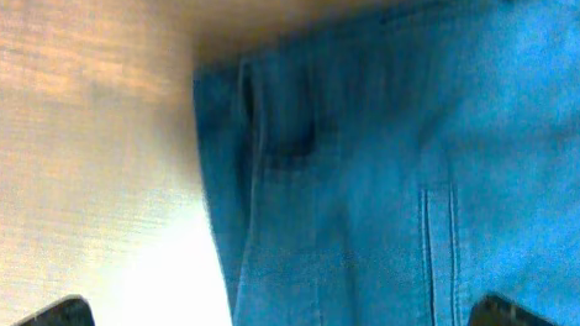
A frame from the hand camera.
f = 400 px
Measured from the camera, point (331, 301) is 0.201 m away.
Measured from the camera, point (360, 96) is 0.202 m away.
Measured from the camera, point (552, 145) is 0.204 m away.
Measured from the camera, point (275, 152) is 0.199 m away.
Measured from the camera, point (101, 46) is 0.198 m away.
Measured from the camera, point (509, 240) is 0.202 m away.
